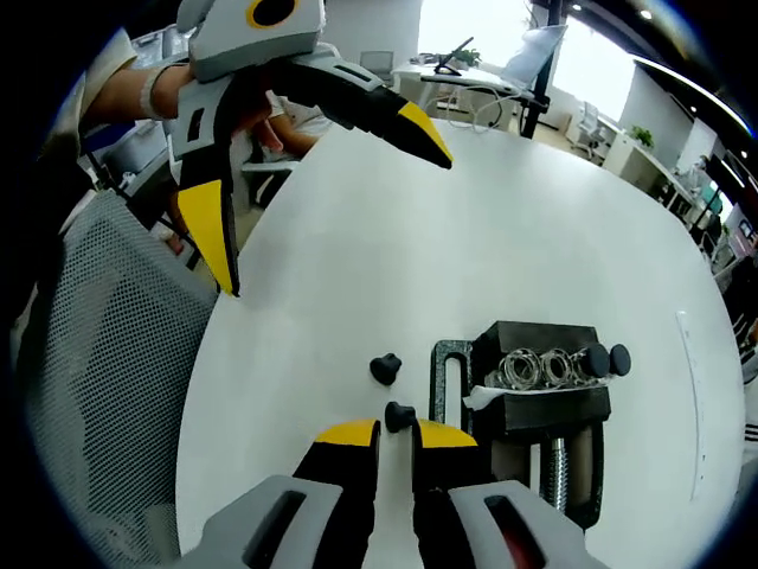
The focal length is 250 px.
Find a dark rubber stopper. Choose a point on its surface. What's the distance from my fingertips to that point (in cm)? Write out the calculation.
Where the fingertips would meet: pixel (397, 414), depth ≈ 12.5 cm
Dark rubber stopper: pixel (385, 366), depth ≈ 14.4 cm
Ahead = object depth - fingertip depth = 14.4 - 12.5 = 1.9 cm
Right of the fingertips ≈ -0.7 cm
Down from the fingertips ≈ -2.2 cm
Total distance = √(ahead² + right² + down²) = √(1.9² + (-0.7)² + (-2.2)²) = 3.0 cm
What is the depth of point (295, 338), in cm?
16.4
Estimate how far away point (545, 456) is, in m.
0.096
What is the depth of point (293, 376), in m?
0.149
